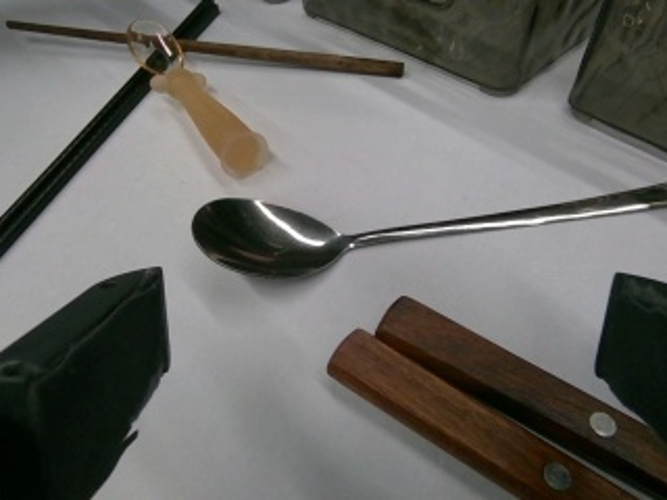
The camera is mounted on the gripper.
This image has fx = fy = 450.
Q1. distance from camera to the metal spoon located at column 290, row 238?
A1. 6.0 inches.

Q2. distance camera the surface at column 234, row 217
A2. 5.9 inches.

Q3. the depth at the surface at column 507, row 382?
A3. 4.5 inches.

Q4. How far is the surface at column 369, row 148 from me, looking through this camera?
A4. 7.6 inches.

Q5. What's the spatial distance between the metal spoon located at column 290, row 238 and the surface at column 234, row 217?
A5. 0.8 inches.

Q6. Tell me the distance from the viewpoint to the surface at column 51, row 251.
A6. 6.9 inches.

